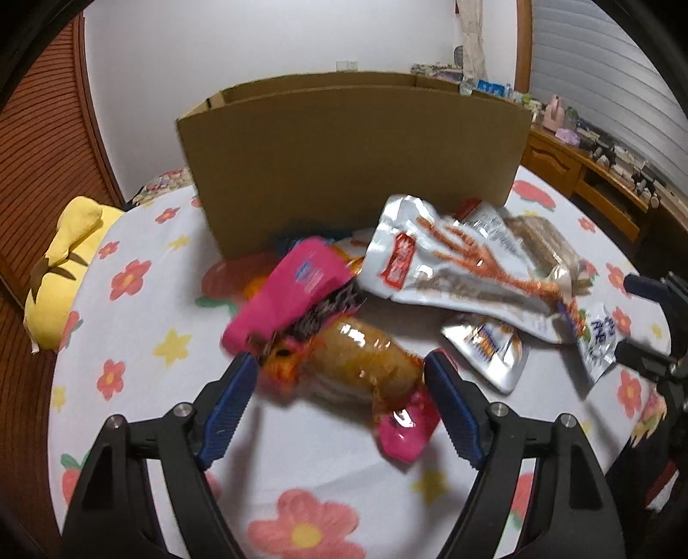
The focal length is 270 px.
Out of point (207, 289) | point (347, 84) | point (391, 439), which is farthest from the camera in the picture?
point (347, 84)

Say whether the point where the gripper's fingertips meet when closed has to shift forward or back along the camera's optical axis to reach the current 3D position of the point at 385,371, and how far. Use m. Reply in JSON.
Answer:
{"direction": "back", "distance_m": 0.031}

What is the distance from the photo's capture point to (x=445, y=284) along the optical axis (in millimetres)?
148

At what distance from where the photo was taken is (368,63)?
1470 mm

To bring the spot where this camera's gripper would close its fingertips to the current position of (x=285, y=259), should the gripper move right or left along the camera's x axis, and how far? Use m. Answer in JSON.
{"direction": "left", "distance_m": 0.028}

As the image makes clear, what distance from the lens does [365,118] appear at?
0.147 meters

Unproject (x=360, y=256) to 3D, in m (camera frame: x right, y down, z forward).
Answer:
(0.013, -0.021, 0.184)

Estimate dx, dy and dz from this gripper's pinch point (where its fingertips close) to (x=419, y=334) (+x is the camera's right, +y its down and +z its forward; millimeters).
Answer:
(48, -5, 25)

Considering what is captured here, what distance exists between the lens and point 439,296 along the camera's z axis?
0.146m

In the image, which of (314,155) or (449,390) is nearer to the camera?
(449,390)

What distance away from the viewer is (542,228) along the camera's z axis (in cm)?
19.5

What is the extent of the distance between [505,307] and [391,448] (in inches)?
4.28

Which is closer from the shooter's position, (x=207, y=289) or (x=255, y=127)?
(x=255, y=127)

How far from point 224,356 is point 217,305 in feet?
0.141

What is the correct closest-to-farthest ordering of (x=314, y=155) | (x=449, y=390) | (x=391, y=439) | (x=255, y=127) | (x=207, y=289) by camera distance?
(x=449, y=390)
(x=391, y=439)
(x=255, y=127)
(x=314, y=155)
(x=207, y=289)

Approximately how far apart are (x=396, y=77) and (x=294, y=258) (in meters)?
0.370

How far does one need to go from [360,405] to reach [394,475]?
0.042 meters

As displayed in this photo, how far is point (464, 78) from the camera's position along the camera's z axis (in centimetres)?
135.8

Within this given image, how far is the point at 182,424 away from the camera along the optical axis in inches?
2.41

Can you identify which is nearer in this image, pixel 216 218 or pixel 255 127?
pixel 255 127

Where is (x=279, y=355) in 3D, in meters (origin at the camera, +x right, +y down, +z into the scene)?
(-0.030, 0.034, 0.122)

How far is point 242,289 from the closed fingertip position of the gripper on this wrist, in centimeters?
9.6

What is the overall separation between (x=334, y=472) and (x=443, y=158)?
228 millimetres

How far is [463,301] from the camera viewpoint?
145 millimetres

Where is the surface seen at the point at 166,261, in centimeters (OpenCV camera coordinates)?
(-16.6, -2.3, 20.9)

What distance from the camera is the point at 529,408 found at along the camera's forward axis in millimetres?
116

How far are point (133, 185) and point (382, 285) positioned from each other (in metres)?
2.312
